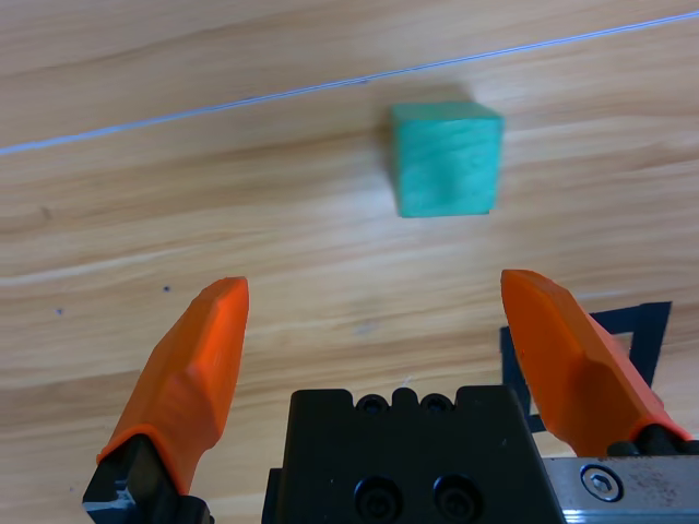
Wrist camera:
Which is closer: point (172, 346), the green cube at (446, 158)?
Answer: point (172, 346)
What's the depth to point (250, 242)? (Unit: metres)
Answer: 0.231 m
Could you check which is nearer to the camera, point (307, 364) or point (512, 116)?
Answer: point (512, 116)
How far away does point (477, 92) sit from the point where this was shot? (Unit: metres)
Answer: 0.196 m
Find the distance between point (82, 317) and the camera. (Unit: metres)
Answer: 0.253 m
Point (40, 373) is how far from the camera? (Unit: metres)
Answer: 0.274 m
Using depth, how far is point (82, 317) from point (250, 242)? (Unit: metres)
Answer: 0.116 m
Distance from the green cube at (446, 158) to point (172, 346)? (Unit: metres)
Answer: 0.122 m
